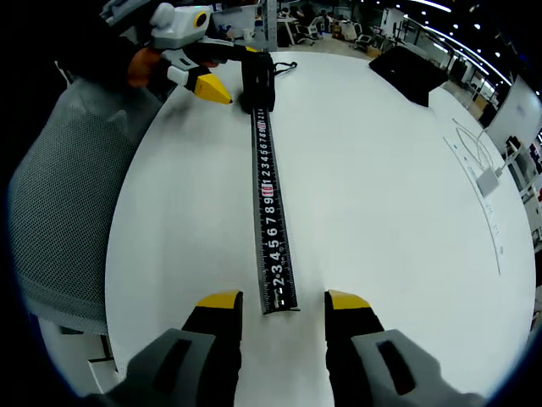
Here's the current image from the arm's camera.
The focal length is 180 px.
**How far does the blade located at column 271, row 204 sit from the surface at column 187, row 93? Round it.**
roughly 13 inches

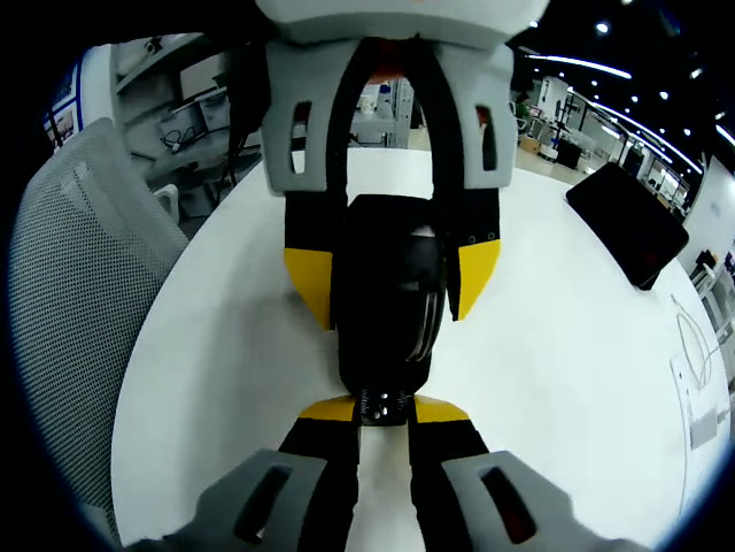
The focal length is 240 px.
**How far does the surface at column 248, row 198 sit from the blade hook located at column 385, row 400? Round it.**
roughly 11 inches

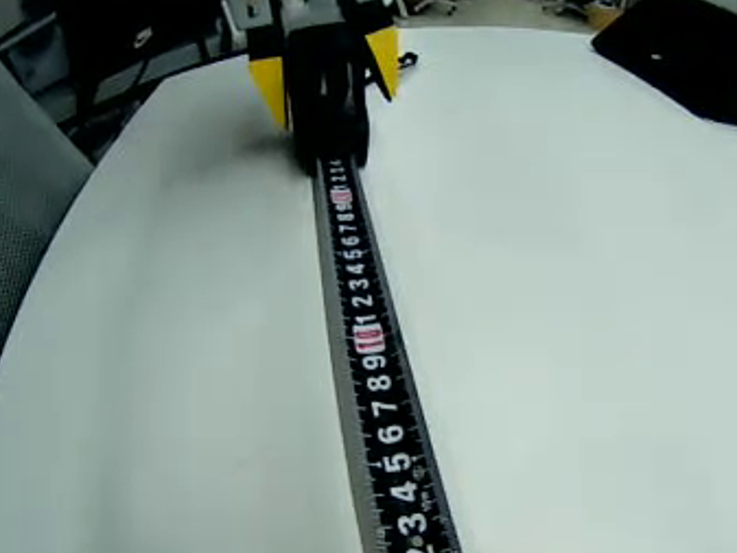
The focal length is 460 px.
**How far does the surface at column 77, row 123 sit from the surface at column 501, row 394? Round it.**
roughly 51 inches

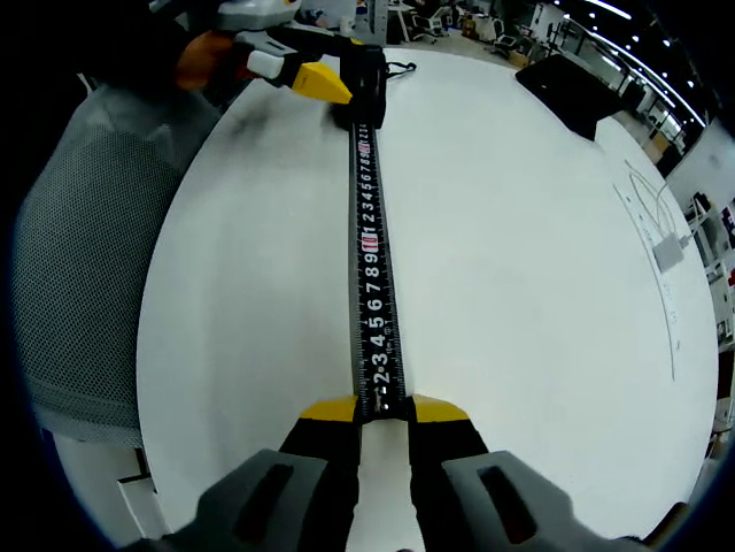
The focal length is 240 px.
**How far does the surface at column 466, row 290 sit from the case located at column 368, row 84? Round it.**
roughly 8 inches

